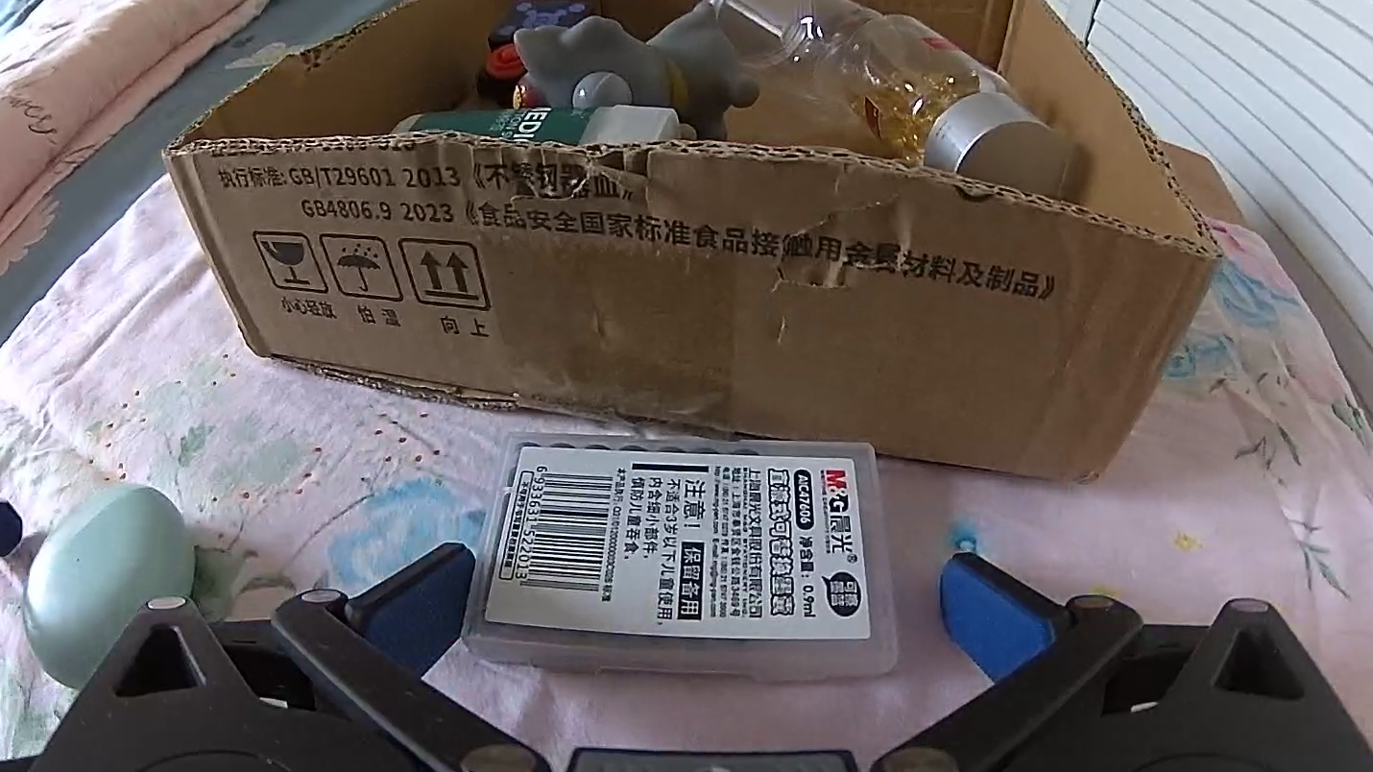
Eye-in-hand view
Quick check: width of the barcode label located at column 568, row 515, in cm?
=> 1.9 centimetres.
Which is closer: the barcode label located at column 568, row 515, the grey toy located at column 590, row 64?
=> The barcode label.
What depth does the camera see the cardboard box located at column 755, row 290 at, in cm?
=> 14.1 centimetres.
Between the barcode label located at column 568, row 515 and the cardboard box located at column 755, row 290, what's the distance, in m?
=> 0.062 metres.
